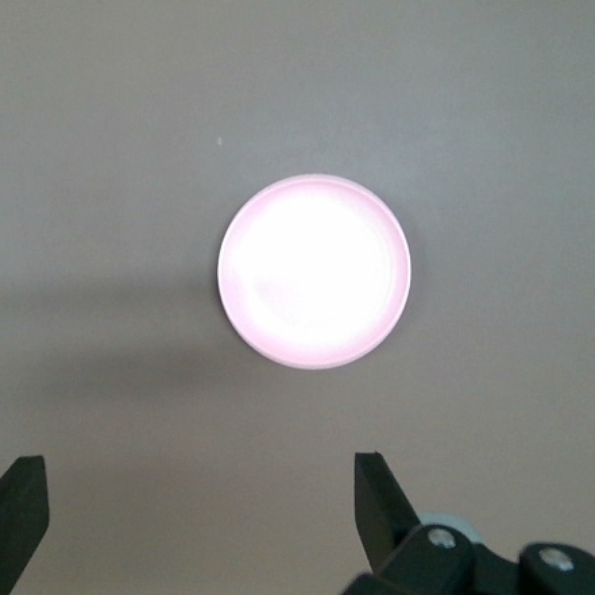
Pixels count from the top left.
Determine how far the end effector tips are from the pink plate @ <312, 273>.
Distance is 0.401 m.

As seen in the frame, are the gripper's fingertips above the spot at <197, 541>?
Yes.

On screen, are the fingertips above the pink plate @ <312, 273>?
No.

